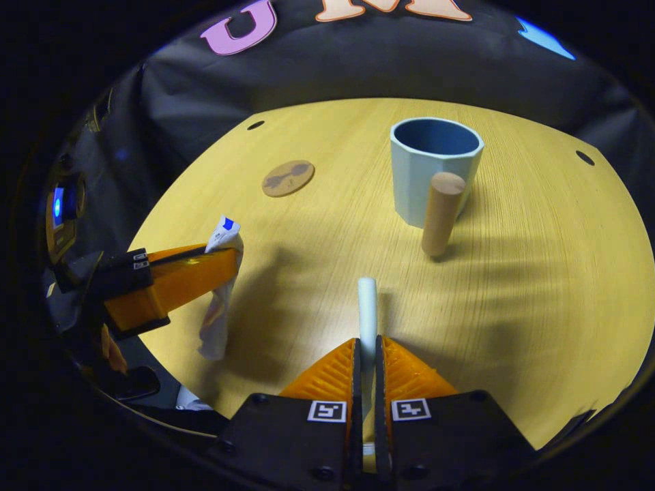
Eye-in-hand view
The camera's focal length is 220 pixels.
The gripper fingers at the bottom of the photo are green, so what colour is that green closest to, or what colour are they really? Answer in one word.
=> Orange
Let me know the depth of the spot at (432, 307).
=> I'd say 17.0 cm.
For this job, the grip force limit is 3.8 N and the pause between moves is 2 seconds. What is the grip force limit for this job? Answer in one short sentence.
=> The grip force limit is 3.8 N.
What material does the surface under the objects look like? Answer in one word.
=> Wood
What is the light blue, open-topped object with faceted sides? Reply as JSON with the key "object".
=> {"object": "cup"}
